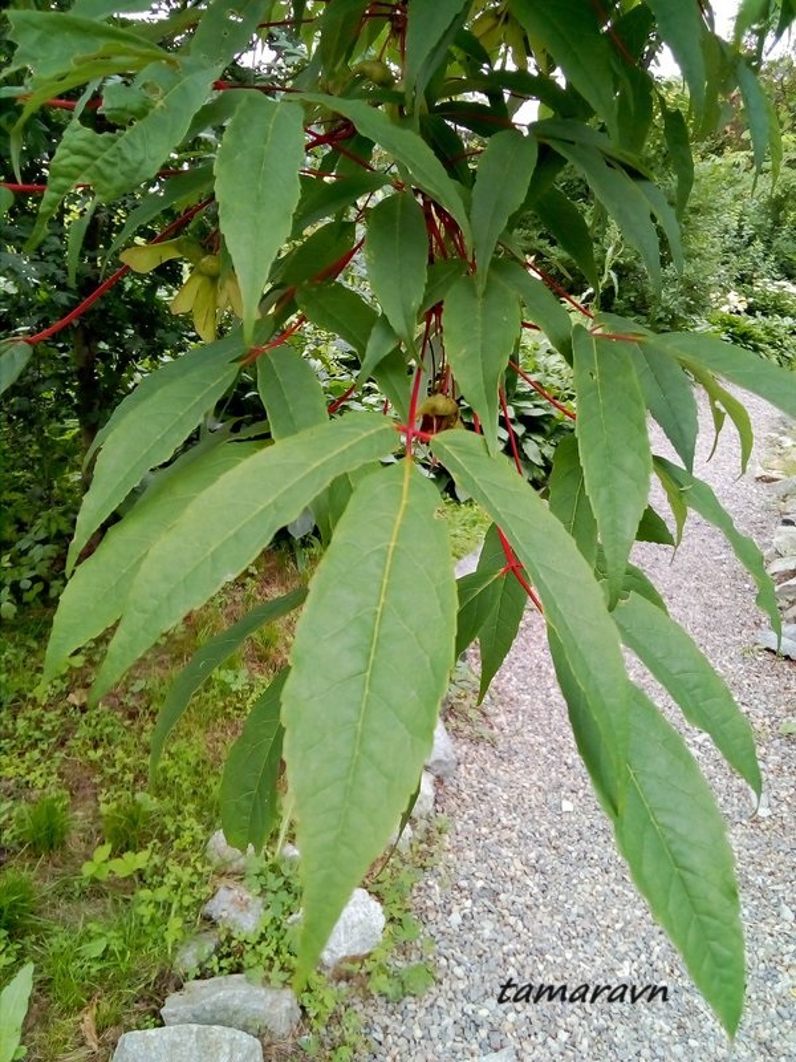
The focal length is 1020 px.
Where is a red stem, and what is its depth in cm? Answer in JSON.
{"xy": [109, 282], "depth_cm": 32.2}
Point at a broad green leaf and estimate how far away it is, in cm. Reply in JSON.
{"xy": [366, 685], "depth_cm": 20.9}
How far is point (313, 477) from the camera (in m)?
0.238
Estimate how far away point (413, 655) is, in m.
0.213
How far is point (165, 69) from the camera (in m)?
0.257
